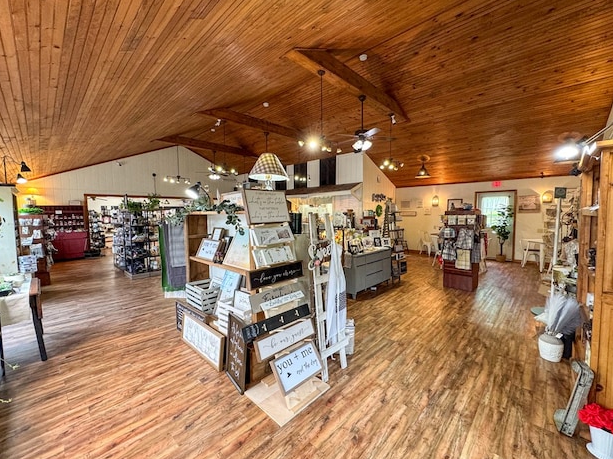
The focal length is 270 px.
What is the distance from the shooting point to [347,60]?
422 cm

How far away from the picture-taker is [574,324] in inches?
111

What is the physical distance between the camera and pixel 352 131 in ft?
23.2

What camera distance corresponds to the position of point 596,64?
12.5 ft

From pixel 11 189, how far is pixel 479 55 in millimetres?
7336

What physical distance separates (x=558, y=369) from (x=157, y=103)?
5874mm

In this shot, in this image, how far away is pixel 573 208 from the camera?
136 inches

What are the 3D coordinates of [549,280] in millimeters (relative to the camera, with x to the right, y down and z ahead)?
(3736, 785, 4184)

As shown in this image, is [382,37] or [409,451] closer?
[409,451]

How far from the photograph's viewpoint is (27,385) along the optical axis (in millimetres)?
2394

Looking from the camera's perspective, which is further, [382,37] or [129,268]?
[129,268]

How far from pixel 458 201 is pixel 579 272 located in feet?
22.9

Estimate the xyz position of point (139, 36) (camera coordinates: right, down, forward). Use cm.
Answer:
(-127, -146, 202)

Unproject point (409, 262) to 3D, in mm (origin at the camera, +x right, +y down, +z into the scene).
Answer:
(3198, 1028, 8403)

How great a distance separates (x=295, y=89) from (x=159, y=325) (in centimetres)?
494

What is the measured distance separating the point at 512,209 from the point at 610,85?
4.73 meters

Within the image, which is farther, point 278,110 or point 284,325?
point 278,110

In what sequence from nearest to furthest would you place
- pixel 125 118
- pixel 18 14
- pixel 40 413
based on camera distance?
pixel 18 14 → pixel 40 413 → pixel 125 118

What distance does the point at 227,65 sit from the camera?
10.3 feet

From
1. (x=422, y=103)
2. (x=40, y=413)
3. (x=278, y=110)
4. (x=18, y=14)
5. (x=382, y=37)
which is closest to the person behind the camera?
(x=18, y=14)

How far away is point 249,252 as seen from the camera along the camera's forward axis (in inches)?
90.7

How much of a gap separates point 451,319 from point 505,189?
21.2 ft

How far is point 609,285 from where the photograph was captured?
1725mm
